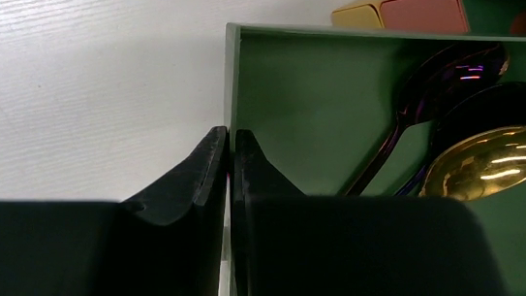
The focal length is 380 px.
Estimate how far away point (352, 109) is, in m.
0.194
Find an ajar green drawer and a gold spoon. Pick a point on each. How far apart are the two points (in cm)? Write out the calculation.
Ajar green drawer: at (314, 90), depth ~ 19.0 cm
Gold spoon: at (488, 163), depth ~ 18.5 cm
Gap across the image ~ 9.3 cm
Depth gap = 19.0 - 18.5 = 0.5 cm
Straight-line distance = sqrt(gap across the image**2 + depth gap**2) = sqrt(9.3**2 + 0.5**2) = 9.3 cm
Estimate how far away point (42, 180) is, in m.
0.288
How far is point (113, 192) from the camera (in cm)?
30.2
